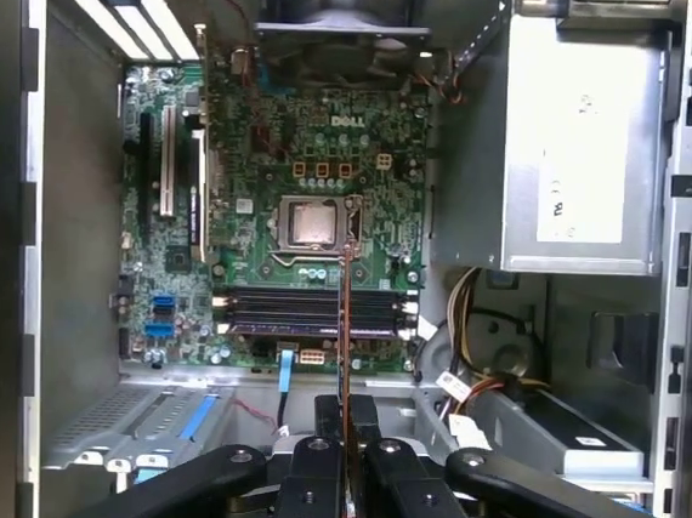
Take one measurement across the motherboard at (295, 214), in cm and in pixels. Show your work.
Real size ≈ 24.4 cm
Edges: (123, 206), (422, 221)
Apparent size = √((422 - 123)² + (221 - 206)²) = 299 px
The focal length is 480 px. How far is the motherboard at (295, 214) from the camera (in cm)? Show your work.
Depth = focal length · real size / apparent size = 480 · 24.4 / 299 = 39.2 cm
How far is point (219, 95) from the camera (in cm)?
36.2
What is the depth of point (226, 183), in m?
0.367
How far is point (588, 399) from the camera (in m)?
0.313
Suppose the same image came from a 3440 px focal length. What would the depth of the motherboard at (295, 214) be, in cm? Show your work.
Depth = focal length · real size / apparent size = 3440 · 24.4 / 299 = 280.7 cm
